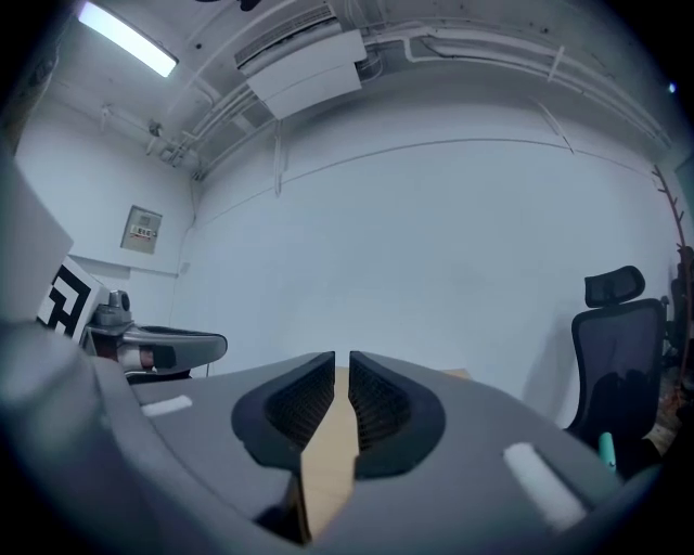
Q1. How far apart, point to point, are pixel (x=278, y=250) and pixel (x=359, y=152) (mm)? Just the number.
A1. 928

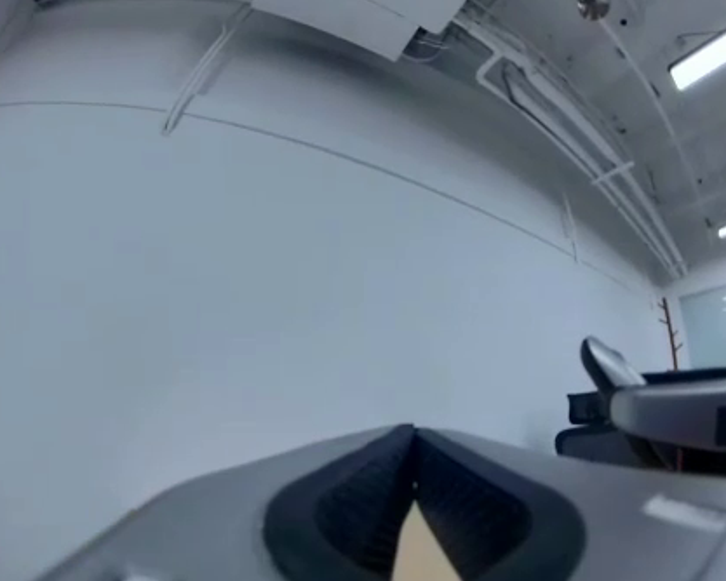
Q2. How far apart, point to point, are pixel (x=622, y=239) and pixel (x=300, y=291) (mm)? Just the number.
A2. 3540

